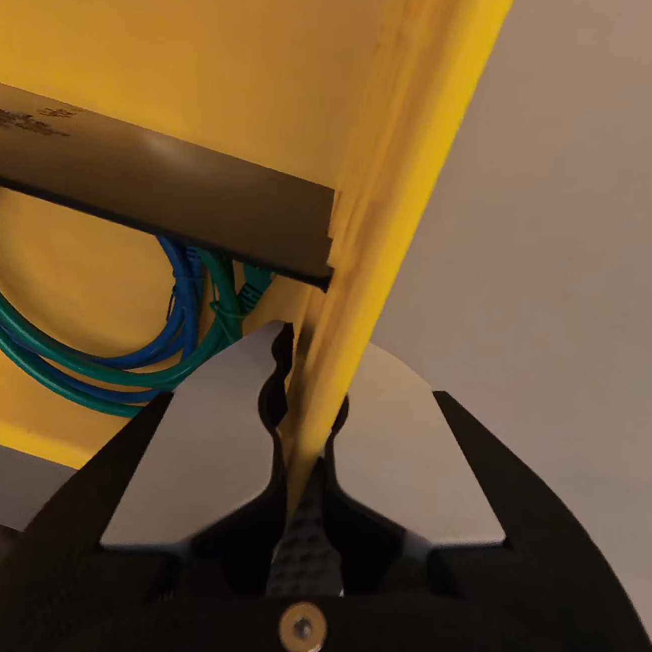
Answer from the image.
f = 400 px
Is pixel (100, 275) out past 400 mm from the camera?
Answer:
No.
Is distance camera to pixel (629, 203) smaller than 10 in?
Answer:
Yes.
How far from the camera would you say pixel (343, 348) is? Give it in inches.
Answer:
3.0 in.
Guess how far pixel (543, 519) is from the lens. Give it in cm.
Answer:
6.7 cm.
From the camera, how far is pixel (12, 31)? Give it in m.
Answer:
0.137 m.
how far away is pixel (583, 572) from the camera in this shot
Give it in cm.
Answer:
6.0 cm.
